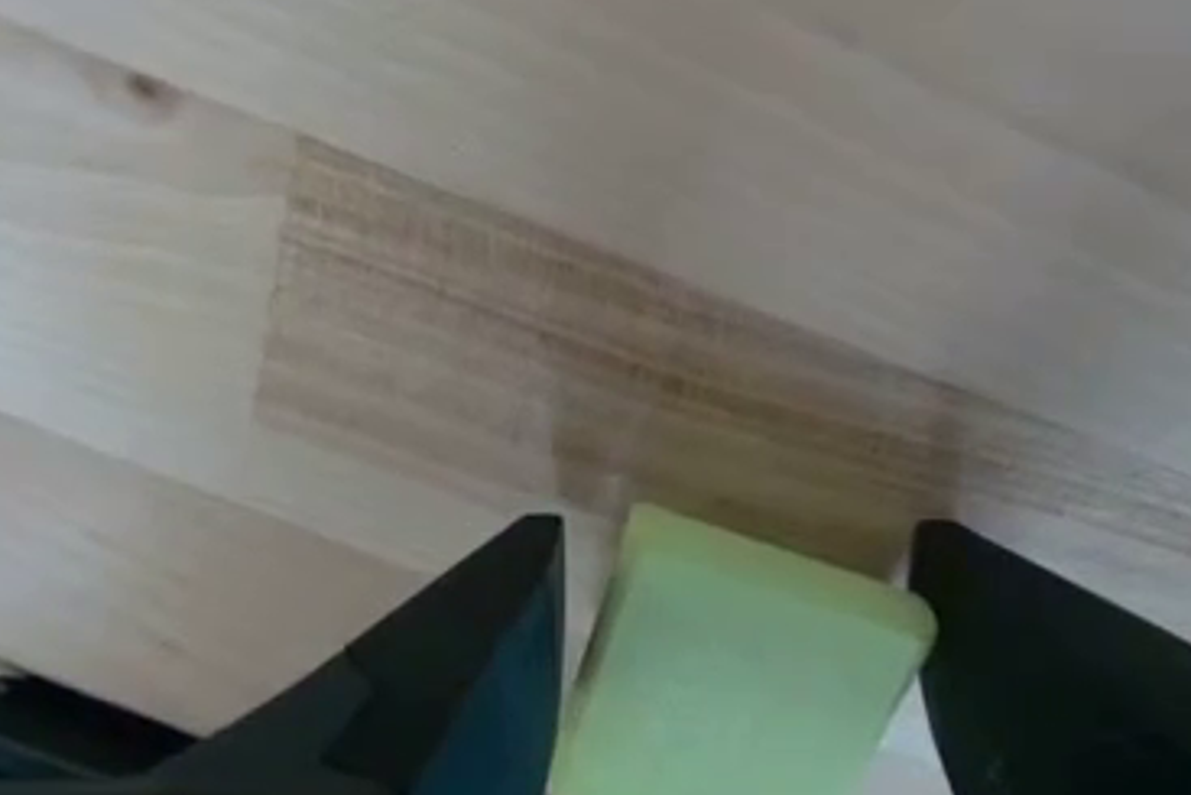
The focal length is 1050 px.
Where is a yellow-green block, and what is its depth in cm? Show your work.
Location: (761, 647)
Endpoints: (593, 652), (877, 744)
Span in the image = √((877 - 593)² + (744 - 652)²) = 299 px
Actual span ≈ 2.8 cm
Depth = focal length × actual span / span in the image = 1050 × 2.8 / 299 = 9.8 cm
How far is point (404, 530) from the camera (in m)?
0.121
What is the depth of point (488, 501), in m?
0.116
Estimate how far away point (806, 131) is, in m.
0.090
